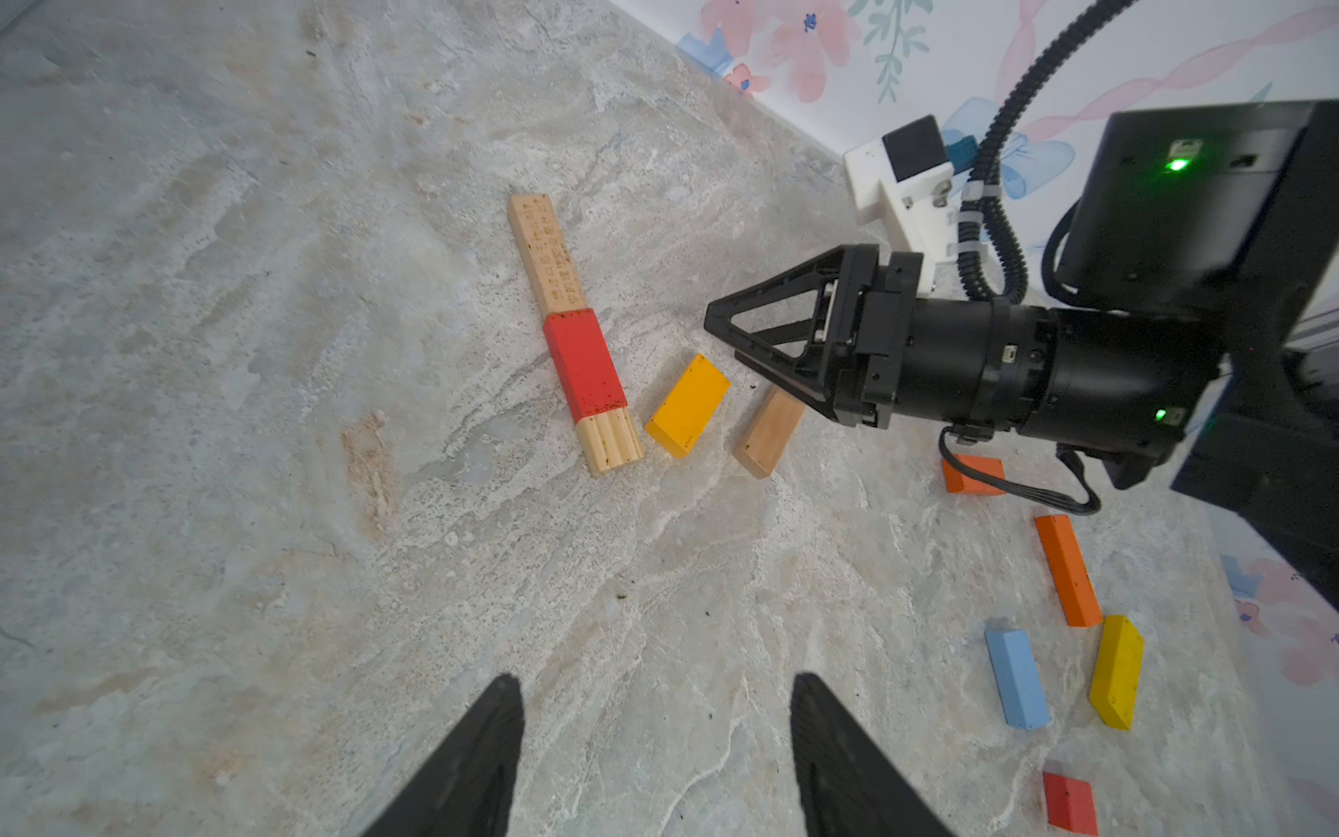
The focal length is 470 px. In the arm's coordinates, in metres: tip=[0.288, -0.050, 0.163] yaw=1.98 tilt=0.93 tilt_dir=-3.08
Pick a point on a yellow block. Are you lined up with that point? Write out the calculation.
Yellow block: at (676, 425)
Where the gripper would land if lowered vertically: (526, 655)
Error right in the image: about 0.071 m
Error up in the image: about 0.114 m
Image right, in the arm's axes = (cos(yaw), sin(yaw)) = (cos(1.98), sin(1.98)) = (-0.398, 0.917)
Image up, in the arm's axes = (-sin(yaw), cos(yaw)) = (-0.917, -0.398)
Move = error right * image right + error up * image up = 0.071 * (-0.398, 0.917) + 0.114 * (-0.917, -0.398) = (-0.133, 0.020) m
New position = tip + move = (0.288, -0.050) + (-0.133, 0.020) = (0.155, -0.030) m
Length of the move = sqrt((-0.133)^2 + 0.020^2) = 0.134 m
Lined up (within 0.02 m)? 0.134 >= 0.02, so no
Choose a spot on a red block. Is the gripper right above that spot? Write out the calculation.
Red block: at (579, 347)
Where the gripper would land if lowered vertically: (526, 655)
Error right in the image: about 0.010 m
Error up in the image: about 0.148 m
Image right, in the arm's axes = (cos(yaw), sin(yaw)) = (cos(1.98), sin(1.98)) = (-0.398, 0.917)
Image up, in the arm's axes = (-sin(yaw), cos(yaw)) = (-0.917, -0.398)
Move = error right * image right + error up * image up = 0.010 * (-0.398, 0.917) + 0.148 * (-0.917, -0.398) = (-0.140, -0.050) m
New position = tip + move = (0.288, -0.050) + (-0.140, -0.050) = (0.148, -0.100) m
Length of the move = sqrt((-0.140)^2 + (-0.050)^2) = 0.149 m
Lined up (within 0.02 m)? 0.149 >= 0.02, so no
